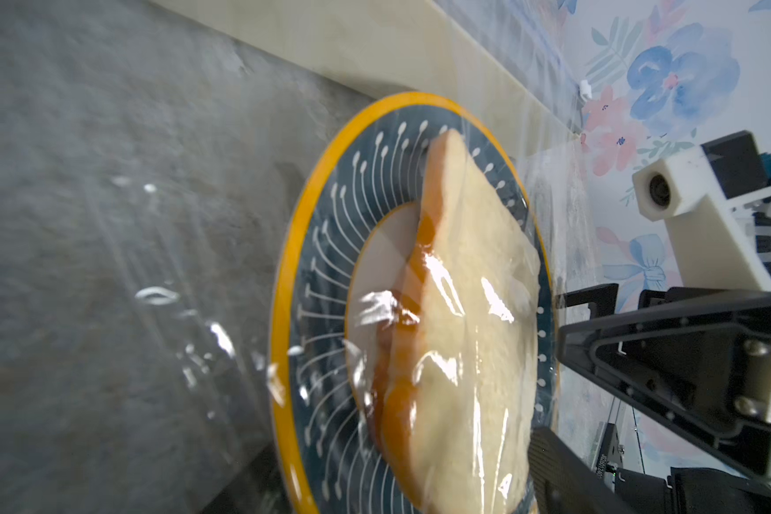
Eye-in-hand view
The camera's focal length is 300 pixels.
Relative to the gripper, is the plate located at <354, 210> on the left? yep
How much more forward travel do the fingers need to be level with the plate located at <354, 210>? 0.042 m
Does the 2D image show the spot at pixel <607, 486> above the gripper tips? nope
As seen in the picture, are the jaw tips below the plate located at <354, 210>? yep
